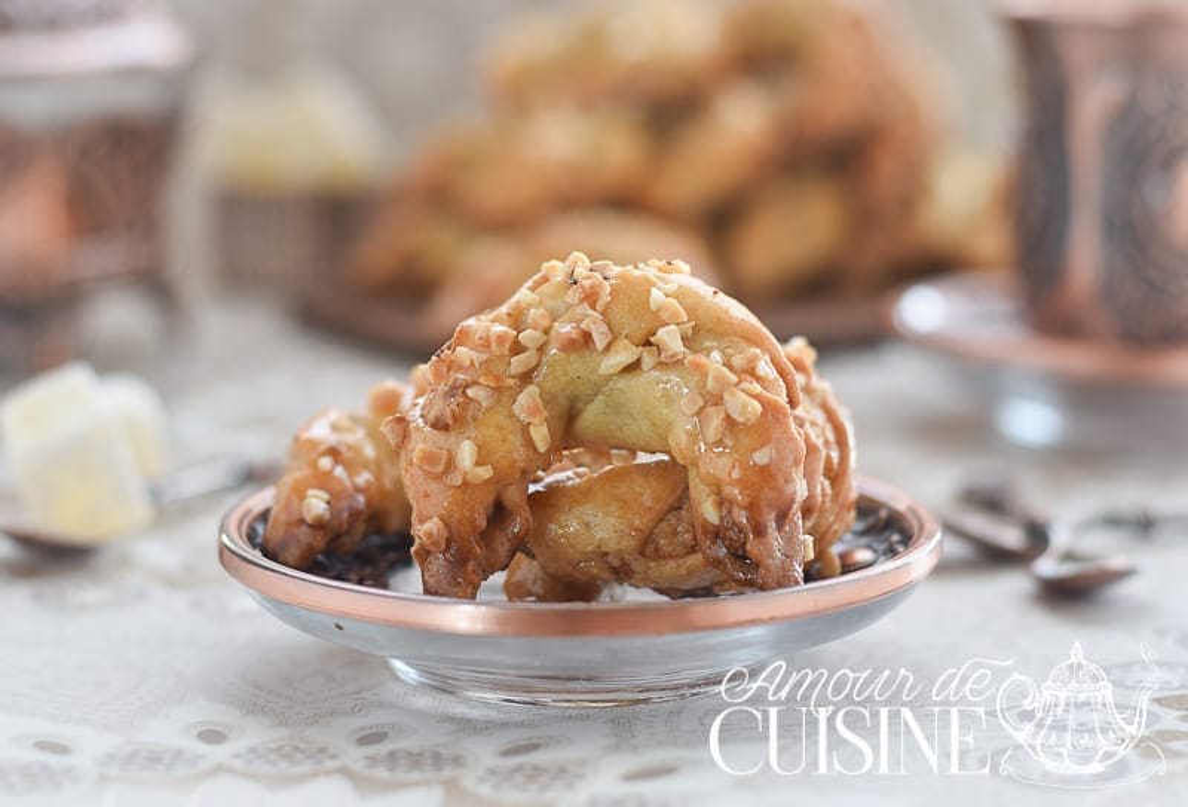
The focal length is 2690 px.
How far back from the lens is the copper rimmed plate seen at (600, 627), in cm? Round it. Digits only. 41
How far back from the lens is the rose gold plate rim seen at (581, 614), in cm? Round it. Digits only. 41
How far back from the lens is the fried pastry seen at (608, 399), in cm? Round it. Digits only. 44
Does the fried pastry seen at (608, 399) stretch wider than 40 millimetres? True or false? True
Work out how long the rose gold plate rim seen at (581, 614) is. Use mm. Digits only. 110
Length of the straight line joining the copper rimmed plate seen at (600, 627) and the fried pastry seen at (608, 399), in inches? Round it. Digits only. 2
